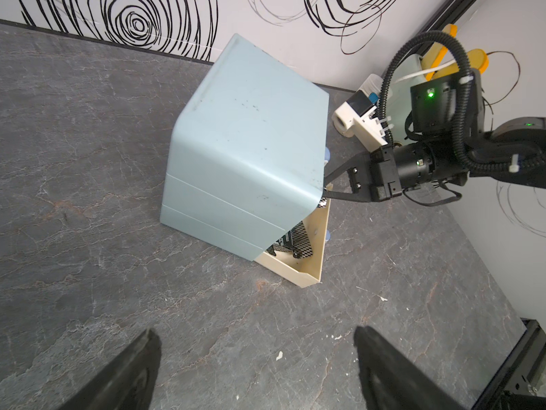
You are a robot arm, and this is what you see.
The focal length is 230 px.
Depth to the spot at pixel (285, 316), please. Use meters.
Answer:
The depth is 0.310 meters.
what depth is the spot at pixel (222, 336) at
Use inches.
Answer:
10.4 inches from the camera.
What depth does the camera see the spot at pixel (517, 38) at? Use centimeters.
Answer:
Roughly 58.8 centimeters from the viewpoint.
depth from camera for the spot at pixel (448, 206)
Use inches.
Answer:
About 28.3 inches.
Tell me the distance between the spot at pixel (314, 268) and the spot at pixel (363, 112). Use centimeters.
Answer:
Looks like 21.6 centimeters.
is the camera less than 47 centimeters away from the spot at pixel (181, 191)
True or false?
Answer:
true
